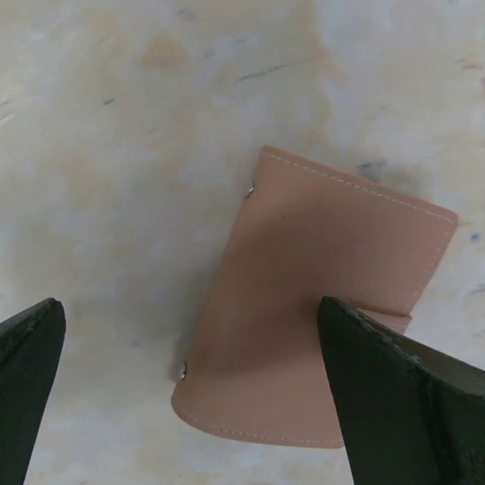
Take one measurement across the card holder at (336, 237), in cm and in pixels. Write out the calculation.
True span ≈ 10.4 cm
Opposite edges: (262, 442), (362, 179)
Span in pixels = √((362 - 262)² + (442 - 179)²) = 281 px
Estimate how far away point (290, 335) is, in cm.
15.5
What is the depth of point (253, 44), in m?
0.144
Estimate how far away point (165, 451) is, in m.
0.192
